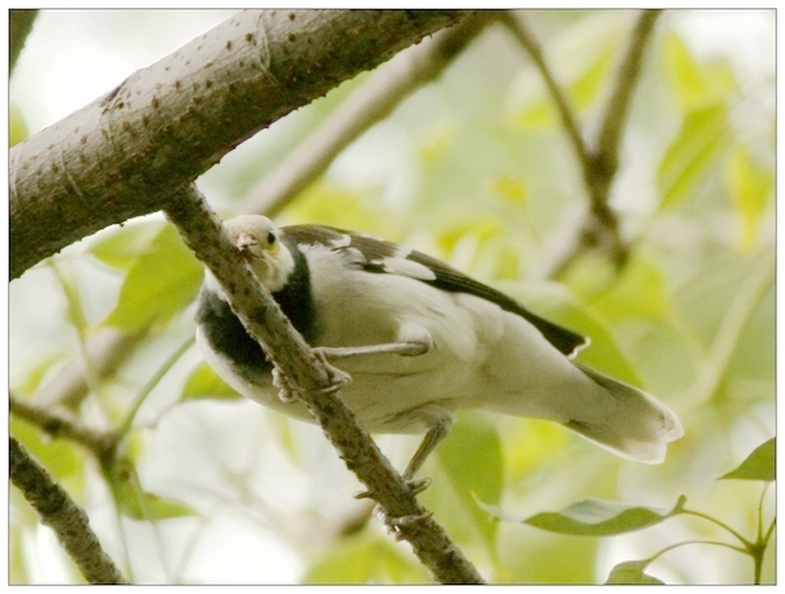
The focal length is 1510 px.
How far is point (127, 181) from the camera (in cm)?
61.0
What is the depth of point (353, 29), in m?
0.57
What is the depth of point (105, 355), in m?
0.86
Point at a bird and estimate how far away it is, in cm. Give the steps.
Pixel: (419, 344)
Endpoints: (207, 274), (682, 431)
Span in the image = √((682 - 207)² + (431 - 274)²) = 500 px
True span ≈ 25.3 cm
Distance from the camera = focal length × true span / span in the image = 1510 × 25.3 / 500 = 76.4 cm
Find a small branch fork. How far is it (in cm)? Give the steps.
Pixel: (318, 390)
Endpoints: (177, 198), (459, 582)
Span in the image = √((459 - 177)² + (582 - 198)²) = 476 px
True span ≈ 20.7 cm
Distance from the camera = focal length × true span / span in the image = 1510 × 20.7 / 476 = 65.7 cm
